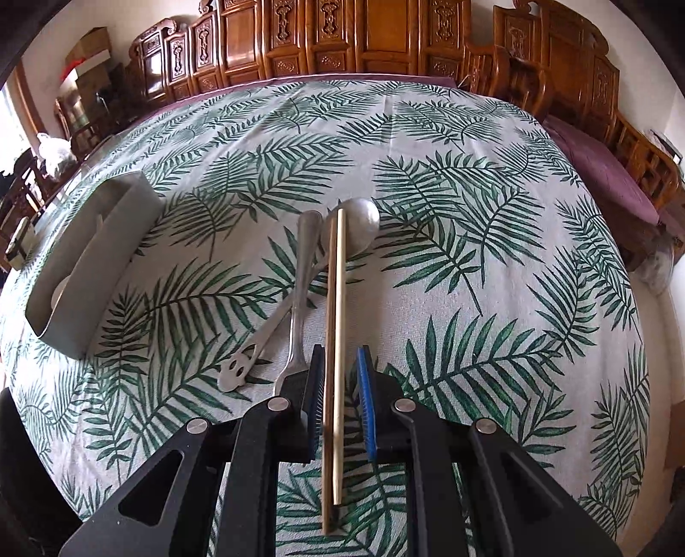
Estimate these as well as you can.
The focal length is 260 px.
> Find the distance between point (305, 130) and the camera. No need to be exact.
12 inches
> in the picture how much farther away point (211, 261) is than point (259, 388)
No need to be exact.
2 inches
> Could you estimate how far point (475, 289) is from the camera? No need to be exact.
7 inches
